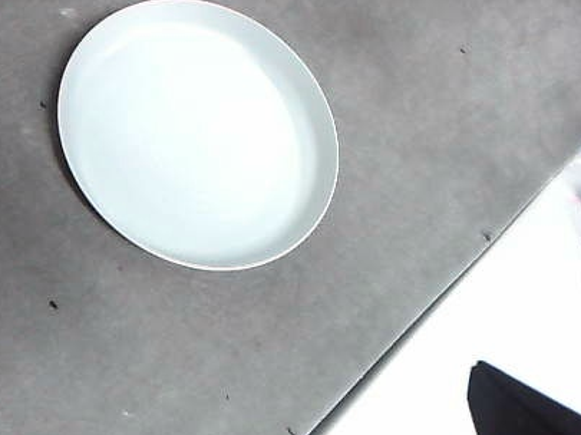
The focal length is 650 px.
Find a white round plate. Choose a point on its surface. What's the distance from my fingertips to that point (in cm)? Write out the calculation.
Where the fingertips would meet: at (235, 382), depth ≈ 12.3 cm
White round plate: at (198, 135), depth ≈ 42.7 cm
Forward = object depth - fingertip depth = 42.7 - 12.3 = 30.4 cm
Right of the fingertips ≈ -2.2 cm
Down from the fingertips ≈ -8.9 cm
Distance = √(forward² + right² + down²) = √(30.4² + (-2.2)² + (-8.9)²) = 31.8 cm
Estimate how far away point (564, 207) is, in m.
0.53
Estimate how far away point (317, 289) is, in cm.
42.7
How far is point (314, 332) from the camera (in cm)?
41.6
